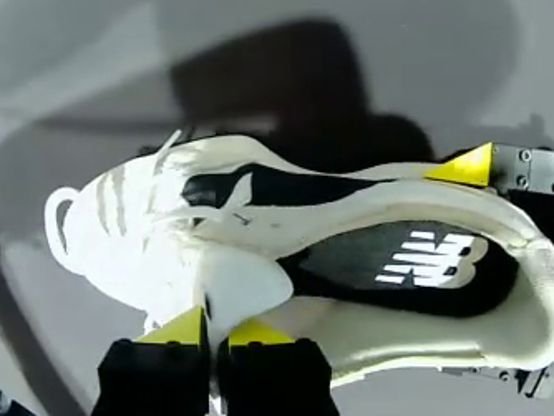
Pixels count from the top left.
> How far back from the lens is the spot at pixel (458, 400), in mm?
227mm.
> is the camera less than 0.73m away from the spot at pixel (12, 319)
Yes.
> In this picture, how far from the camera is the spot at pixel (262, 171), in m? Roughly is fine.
0.16m.
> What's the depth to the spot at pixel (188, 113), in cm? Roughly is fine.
23cm.
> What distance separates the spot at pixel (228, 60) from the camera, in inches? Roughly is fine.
8in.
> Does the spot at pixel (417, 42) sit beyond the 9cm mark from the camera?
Yes.
